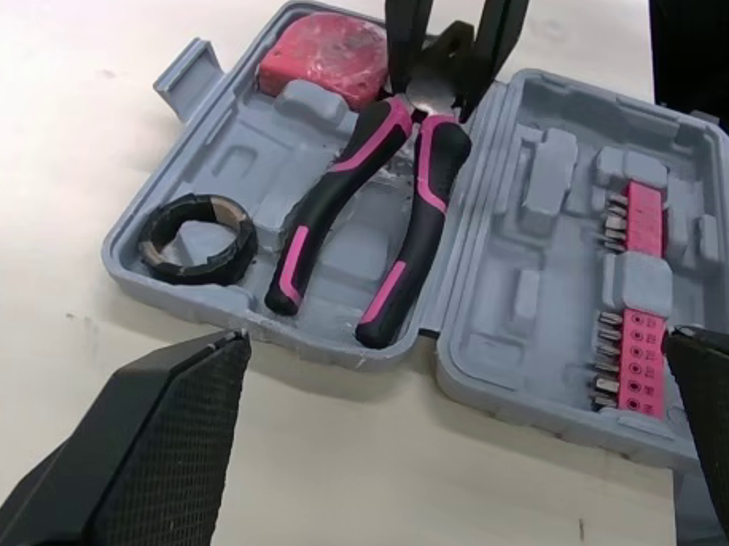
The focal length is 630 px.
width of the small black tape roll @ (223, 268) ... 0.043m.
